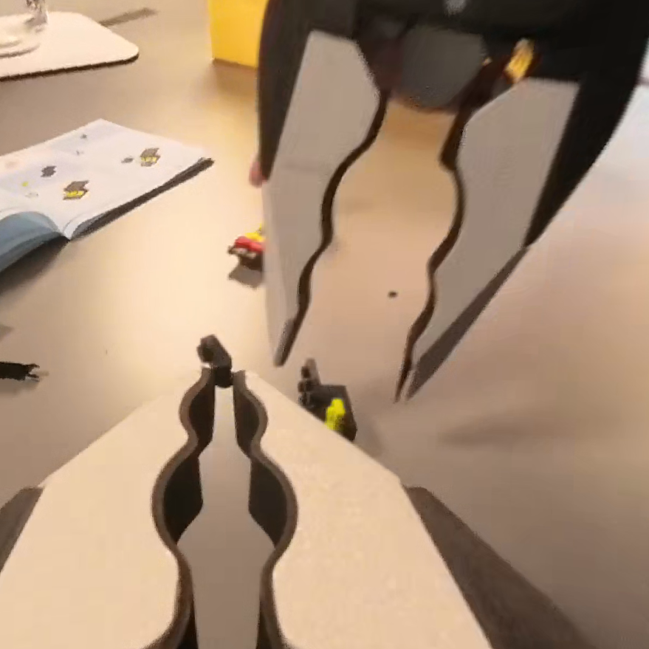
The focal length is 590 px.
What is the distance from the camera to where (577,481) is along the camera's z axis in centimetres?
23.4

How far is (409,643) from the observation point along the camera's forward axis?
0.07m

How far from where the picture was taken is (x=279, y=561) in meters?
0.08

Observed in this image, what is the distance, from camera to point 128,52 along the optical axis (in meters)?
0.57

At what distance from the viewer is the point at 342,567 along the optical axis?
0.08 meters

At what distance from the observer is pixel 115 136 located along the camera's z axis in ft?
1.41

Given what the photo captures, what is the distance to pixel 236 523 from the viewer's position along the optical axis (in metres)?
0.19
